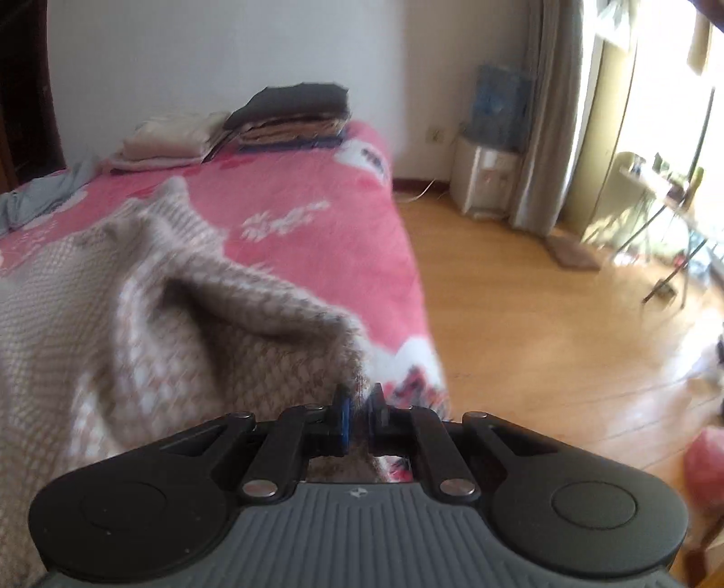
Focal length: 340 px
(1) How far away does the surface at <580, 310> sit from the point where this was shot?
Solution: Roughly 107.0cm
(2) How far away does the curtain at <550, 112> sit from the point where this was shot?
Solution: Roughly 106.2cm
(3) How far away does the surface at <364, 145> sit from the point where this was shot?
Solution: Roughly 72.2cm
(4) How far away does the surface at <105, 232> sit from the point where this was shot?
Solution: Roughly 40.8cm
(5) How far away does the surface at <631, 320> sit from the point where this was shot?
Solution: Roughly 104.9cm
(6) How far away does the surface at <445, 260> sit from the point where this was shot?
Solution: Roughly 123.6cm
